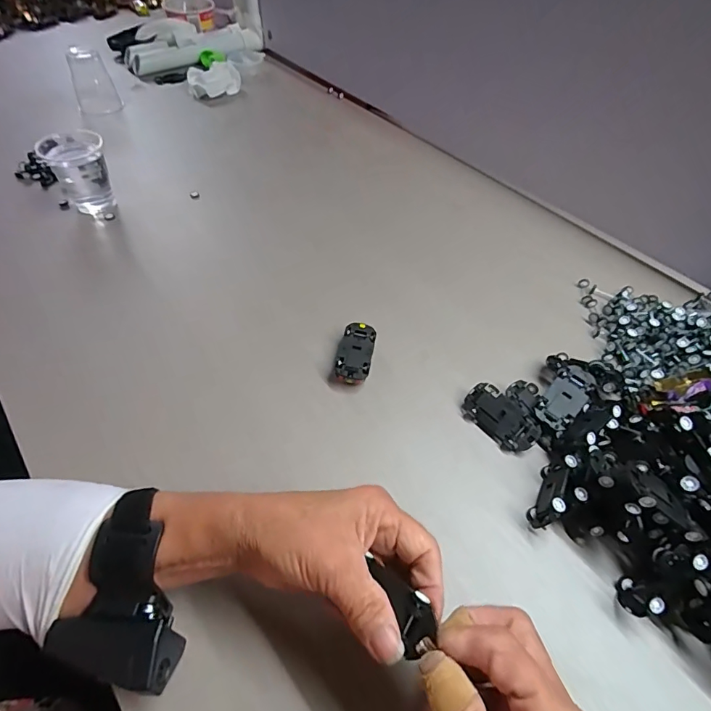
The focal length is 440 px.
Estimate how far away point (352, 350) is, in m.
0.398
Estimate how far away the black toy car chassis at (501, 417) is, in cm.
37.3
